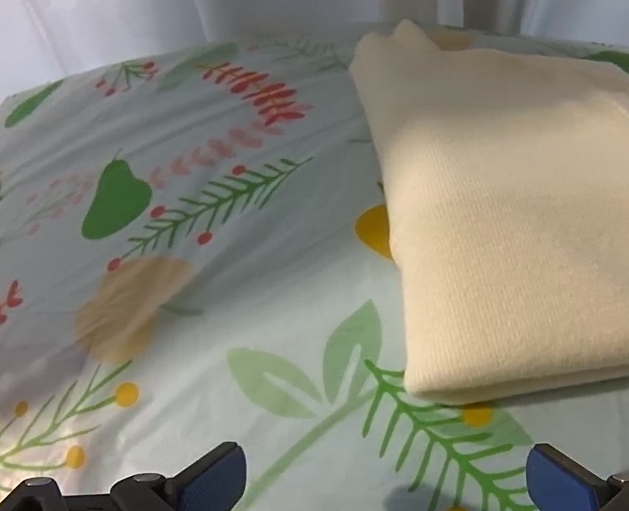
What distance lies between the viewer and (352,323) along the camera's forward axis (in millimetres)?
244

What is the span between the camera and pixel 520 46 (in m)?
0.39

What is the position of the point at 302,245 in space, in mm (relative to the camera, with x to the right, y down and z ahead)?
(-7, -6, 283)

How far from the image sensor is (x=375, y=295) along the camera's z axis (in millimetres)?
252

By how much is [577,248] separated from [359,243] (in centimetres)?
11.9

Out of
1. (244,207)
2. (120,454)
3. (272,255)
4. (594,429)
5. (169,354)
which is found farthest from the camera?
(244,207)

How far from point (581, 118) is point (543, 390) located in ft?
0.53

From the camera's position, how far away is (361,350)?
0.763 feet

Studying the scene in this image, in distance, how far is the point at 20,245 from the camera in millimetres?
352

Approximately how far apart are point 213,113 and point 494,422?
1.052 feet

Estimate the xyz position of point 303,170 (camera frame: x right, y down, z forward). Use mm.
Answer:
(-8, -56, 329)

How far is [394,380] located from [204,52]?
39.1 centimetres

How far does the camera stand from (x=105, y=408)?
9.40 inches

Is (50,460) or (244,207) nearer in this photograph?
(50,460)

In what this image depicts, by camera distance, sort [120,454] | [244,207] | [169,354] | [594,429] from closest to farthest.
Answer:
1. [594,429]
2. [120,454]
3. [169,354]
4. [244,207]

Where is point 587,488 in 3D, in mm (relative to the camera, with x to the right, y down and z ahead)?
(60, 50, 89)

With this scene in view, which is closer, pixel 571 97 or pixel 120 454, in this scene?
pixel 120 454

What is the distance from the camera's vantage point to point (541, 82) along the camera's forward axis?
300 mm

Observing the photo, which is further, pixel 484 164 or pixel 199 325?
pixel 199 325

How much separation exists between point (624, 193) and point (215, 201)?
0.806ft

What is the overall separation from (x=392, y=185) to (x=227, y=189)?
0.431 ft

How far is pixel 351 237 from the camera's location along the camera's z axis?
11.08 inches

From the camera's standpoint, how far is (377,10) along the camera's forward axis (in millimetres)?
467
